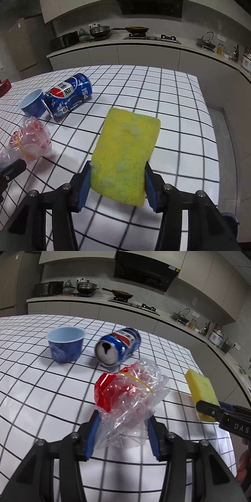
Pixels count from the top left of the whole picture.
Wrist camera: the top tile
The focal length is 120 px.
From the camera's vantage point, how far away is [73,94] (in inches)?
8.86

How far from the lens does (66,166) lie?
0.160 metres

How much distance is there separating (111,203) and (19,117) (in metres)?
0.370

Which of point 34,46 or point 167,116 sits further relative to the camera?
point 34,46

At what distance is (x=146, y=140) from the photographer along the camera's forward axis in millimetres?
117

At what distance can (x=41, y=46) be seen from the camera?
1.393m

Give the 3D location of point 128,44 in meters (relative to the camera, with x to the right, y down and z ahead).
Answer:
(0.053, -1.015, 1.228)

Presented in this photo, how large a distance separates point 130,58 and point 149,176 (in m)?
1.561

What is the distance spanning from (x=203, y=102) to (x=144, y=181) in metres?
0.263

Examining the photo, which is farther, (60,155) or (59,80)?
(59,80)

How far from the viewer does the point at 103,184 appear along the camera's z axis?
97 millimetres

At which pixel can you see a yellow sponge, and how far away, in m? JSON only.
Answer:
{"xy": [124, 152], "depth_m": 0.110}

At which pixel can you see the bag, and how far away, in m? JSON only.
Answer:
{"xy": [29, 142], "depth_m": 0.119}

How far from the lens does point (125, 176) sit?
9.7 cm

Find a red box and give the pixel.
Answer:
(1, 87)

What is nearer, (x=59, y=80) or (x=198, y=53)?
(x=59, y=80)

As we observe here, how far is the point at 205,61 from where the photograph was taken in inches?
40.68

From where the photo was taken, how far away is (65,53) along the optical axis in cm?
146.4

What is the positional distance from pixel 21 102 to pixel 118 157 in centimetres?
32.0

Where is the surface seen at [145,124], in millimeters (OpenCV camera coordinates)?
(22, -2, 129)
